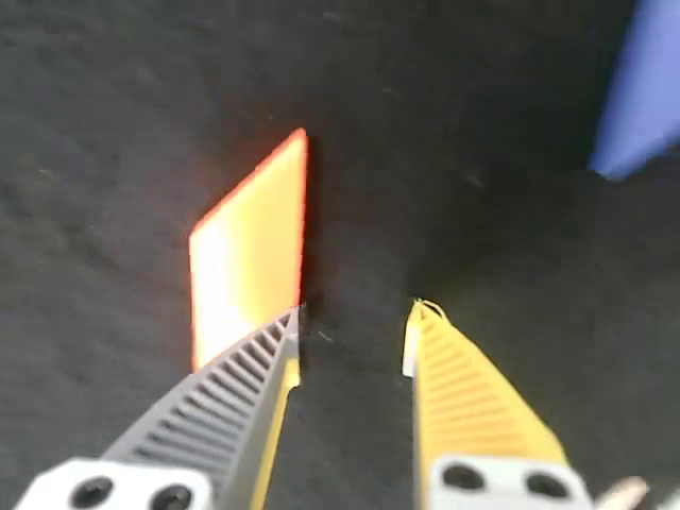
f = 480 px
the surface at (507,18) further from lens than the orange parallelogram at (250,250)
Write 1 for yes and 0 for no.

0

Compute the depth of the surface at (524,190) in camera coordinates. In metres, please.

0.125

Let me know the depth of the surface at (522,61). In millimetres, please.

110

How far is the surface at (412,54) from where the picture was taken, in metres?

0.108

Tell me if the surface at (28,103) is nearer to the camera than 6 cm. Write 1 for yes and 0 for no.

0

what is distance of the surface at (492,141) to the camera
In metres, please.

0.118

